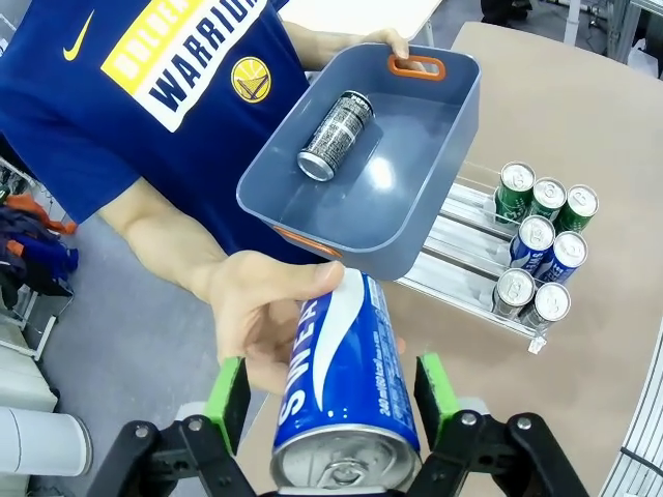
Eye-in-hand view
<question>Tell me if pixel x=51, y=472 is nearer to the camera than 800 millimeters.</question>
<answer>Nope.</answer>
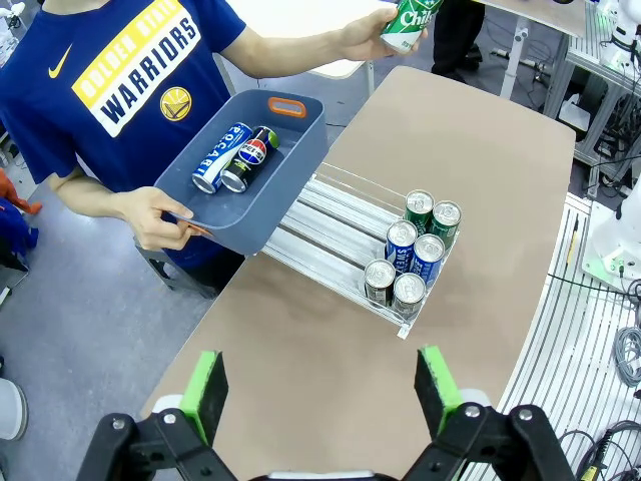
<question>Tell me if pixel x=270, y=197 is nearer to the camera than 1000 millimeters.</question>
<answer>Yep.</answer>
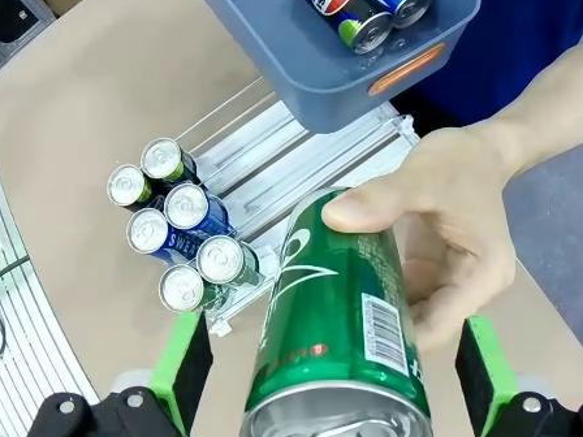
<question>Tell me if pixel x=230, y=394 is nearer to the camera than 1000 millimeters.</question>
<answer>Yep.</answer>
